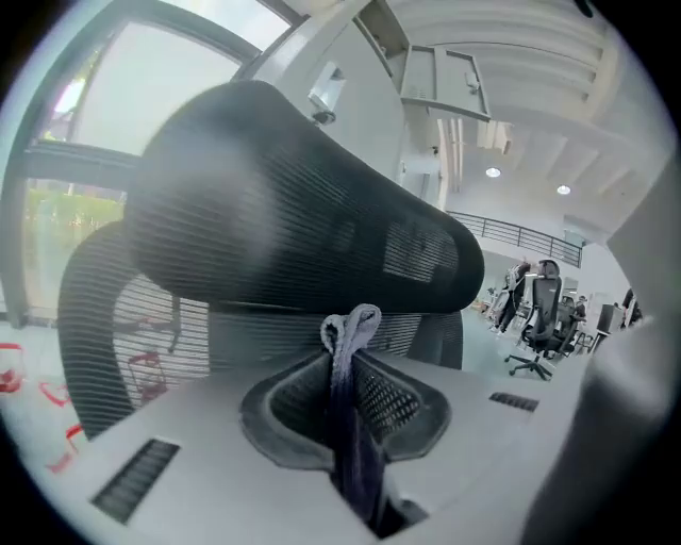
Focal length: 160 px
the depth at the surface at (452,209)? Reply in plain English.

18.9 feet from the camera.

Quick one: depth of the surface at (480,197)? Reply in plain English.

Looks like 16.5 feet.

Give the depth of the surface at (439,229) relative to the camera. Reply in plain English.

The camera is 0.7 feet from the surface at (439,229).

